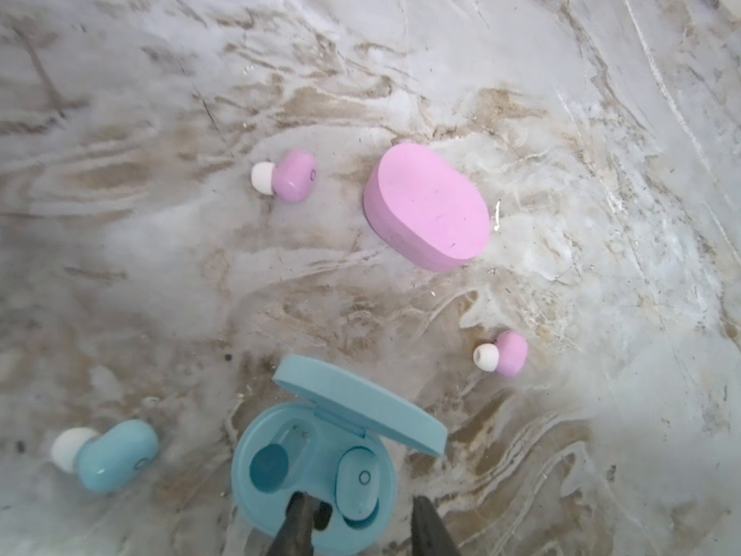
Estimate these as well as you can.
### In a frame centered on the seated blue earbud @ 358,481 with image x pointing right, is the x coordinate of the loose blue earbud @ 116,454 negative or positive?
Negative.

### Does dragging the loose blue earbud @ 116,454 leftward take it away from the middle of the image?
Yes.

